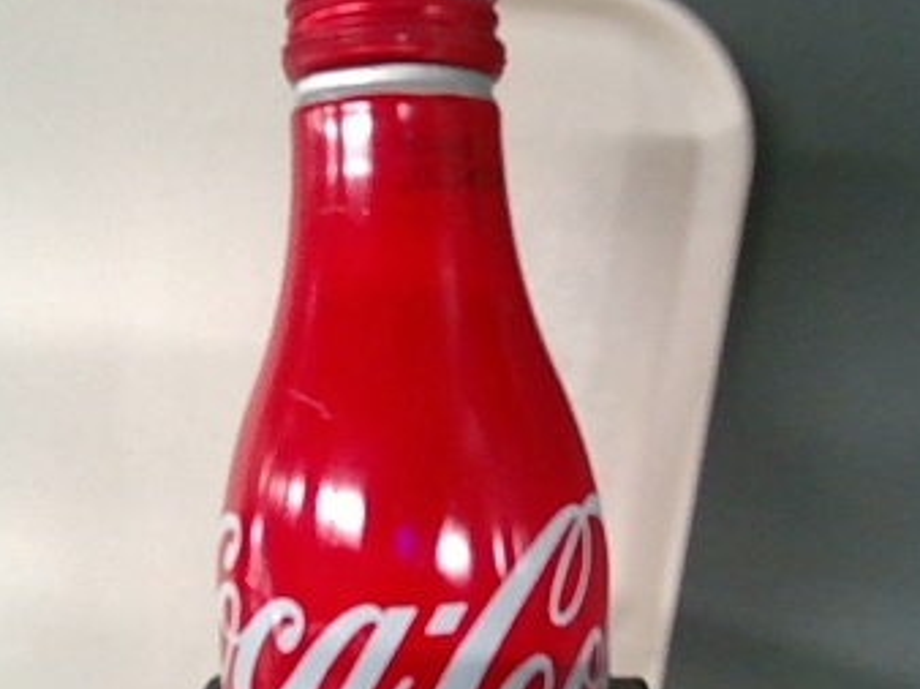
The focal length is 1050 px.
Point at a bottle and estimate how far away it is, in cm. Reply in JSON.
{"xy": [409, 529], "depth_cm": 11.2}
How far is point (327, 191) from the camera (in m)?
0.12
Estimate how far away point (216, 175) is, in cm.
23.1
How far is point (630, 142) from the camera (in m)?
0.22
